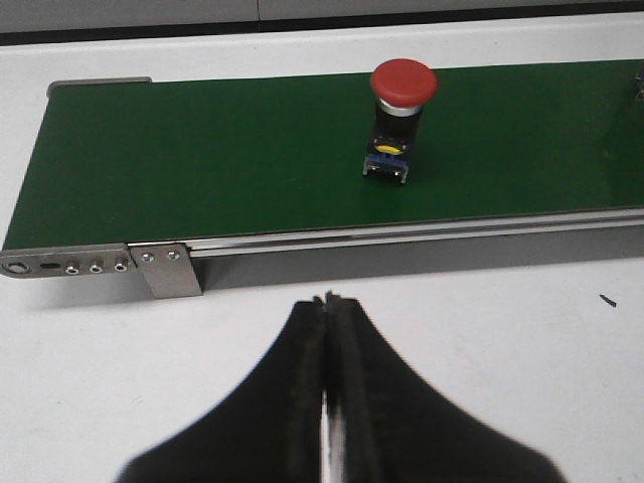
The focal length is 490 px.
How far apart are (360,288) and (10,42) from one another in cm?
45.7

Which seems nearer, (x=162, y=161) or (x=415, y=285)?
(x=162, y=161)

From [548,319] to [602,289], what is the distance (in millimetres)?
53

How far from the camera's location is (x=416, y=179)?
33.9 centimetres

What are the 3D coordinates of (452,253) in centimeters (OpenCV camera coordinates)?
(10.2, 2.7, 39.0)

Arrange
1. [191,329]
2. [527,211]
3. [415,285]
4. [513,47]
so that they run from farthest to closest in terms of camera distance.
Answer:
[513,47]
[415,285]
[191,329]
[527,211]

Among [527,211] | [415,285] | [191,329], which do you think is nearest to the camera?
[527,211]

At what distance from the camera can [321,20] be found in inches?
21.78

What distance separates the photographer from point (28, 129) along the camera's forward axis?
0.46 m

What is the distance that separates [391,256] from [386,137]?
112 mm

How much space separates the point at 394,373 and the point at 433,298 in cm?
29.8

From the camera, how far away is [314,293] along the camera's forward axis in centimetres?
36.7

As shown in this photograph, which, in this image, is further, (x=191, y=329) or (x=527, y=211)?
(x=191, y=329)

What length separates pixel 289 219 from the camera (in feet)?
1.04

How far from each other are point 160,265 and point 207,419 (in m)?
0.27

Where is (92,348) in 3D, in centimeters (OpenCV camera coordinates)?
(-15.7, 8.8, 33.8)

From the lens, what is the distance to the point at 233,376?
330 millimetres

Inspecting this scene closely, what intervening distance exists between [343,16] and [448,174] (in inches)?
11.63

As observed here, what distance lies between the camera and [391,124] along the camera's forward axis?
300 mm

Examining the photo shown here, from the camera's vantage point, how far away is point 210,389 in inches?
12.79

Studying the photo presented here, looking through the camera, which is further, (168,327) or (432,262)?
(432,262)

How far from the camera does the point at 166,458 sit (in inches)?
2.17

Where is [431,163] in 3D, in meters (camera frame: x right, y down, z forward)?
(0.076, -0.039, 0.348)
